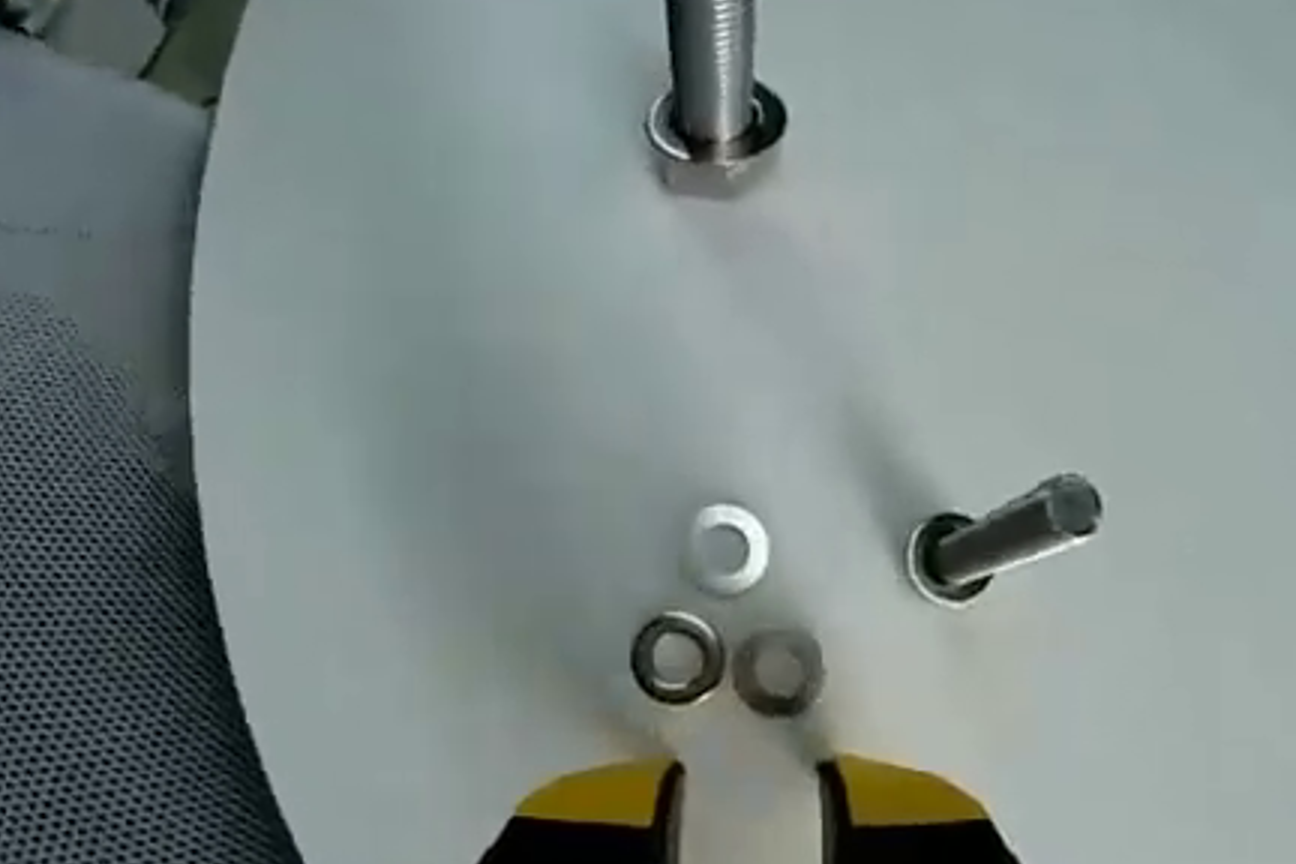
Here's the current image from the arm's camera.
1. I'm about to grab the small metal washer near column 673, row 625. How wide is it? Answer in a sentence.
For the small metal washer near column 673, row 625, the width is 0.019 metres.
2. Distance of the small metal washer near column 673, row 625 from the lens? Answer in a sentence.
Measured from the camera, the small metal washer near column 673, row 625 is 0.130 metres away.
